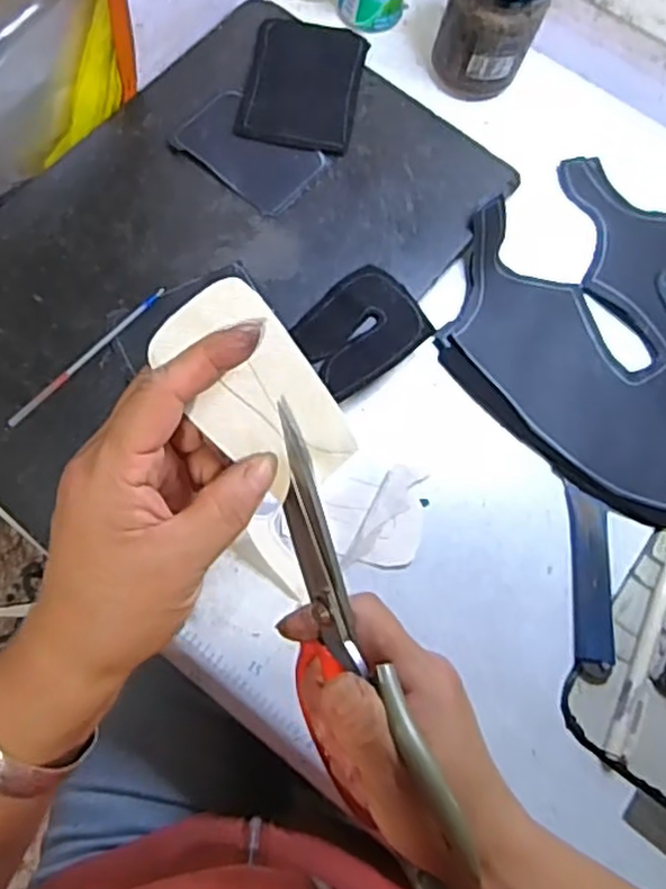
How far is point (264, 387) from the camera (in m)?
0.269
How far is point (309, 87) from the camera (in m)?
0.529
